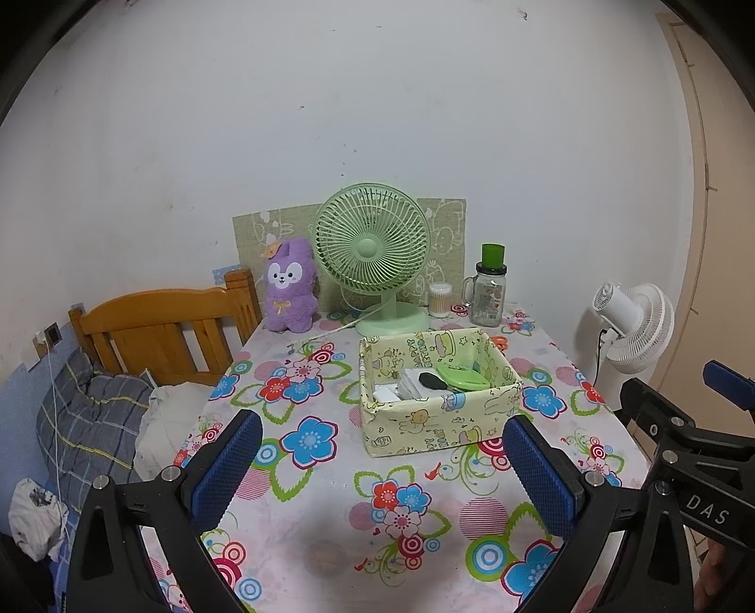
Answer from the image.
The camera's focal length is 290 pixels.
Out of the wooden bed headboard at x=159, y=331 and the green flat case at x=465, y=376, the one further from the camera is the wooden bed headboard.
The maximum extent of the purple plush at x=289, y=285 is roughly 230mm.
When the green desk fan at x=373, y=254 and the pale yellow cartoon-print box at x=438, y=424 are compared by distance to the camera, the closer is the pale yellow cartoon-print box.
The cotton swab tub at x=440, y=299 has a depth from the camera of 689mm.
